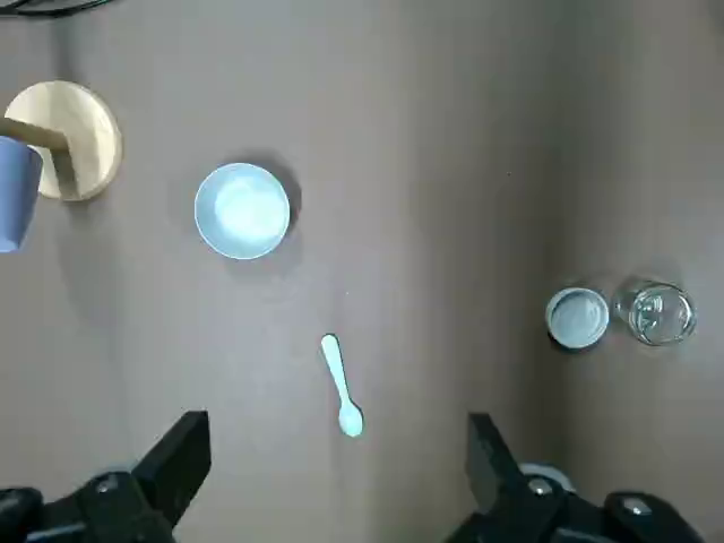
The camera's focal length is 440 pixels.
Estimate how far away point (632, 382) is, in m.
0.635
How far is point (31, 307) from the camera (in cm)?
60.4
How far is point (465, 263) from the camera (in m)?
0.605
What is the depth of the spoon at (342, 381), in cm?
65.8
